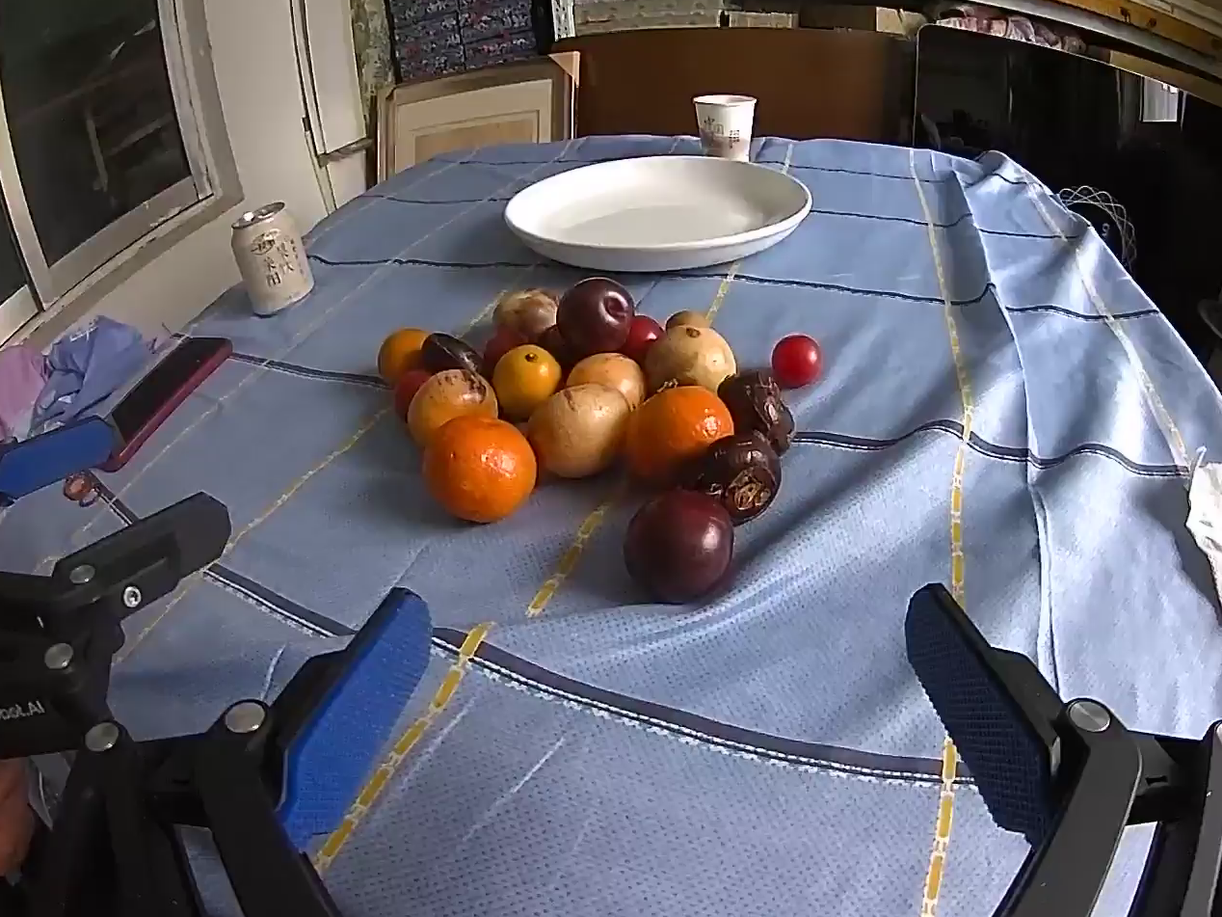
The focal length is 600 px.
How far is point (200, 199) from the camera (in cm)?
109.1
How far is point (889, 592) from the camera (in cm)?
20.6
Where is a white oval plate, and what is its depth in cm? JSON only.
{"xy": [658, 213], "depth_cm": 52.2}
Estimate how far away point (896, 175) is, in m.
0.628
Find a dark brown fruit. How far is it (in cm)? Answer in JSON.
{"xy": [679, 535], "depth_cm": 19.6}
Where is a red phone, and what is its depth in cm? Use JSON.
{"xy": [193, 362], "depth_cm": 37.2}
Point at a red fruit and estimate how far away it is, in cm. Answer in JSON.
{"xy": [798, 357], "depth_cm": 30.4}
